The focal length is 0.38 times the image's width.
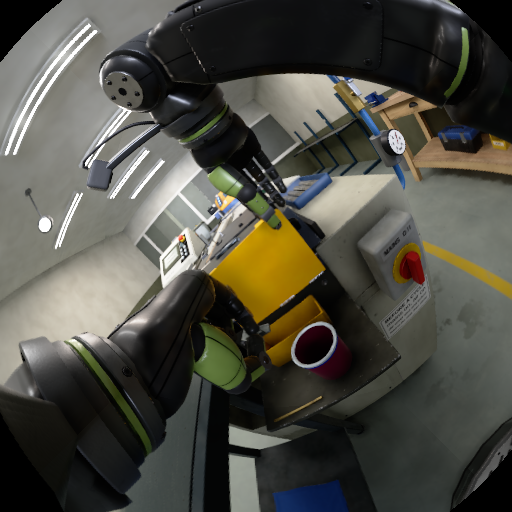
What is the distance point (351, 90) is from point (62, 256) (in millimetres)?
4837

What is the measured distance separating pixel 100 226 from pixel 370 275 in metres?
5.151

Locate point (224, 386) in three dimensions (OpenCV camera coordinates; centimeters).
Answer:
(-1.9, 7.8, 9.6)

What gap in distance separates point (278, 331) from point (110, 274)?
5056 mm

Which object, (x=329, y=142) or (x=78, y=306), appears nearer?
(x=78, y=306)

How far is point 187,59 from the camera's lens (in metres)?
0.064

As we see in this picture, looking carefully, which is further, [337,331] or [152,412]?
[337,331]

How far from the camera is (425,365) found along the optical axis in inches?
20.93

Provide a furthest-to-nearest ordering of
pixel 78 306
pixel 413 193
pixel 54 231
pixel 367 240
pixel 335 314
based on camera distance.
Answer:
pixel 78 306 → pixel 54 231 → pixel 413 193 → pixel 335 314 → pixel 367 240

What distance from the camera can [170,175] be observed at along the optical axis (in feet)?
16.038

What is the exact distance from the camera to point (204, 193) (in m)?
5.152

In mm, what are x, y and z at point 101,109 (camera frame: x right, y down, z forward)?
(-1713, -1624, 1197)

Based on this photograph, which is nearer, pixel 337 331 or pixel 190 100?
pixel 190 100

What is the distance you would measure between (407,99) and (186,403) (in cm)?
200.1

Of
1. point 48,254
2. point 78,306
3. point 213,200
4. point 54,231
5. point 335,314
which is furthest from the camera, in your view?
point 213,200

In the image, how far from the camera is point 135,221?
5214 mm

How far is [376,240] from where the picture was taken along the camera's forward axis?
25.0cm

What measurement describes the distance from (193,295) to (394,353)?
0.239 metres

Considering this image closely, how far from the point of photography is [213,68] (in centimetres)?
7.1

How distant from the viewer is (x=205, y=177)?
500.1 cm

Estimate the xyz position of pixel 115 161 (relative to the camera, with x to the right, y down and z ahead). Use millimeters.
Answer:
(-122, -82, 123)

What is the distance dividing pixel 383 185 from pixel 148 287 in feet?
18.553

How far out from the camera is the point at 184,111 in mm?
108
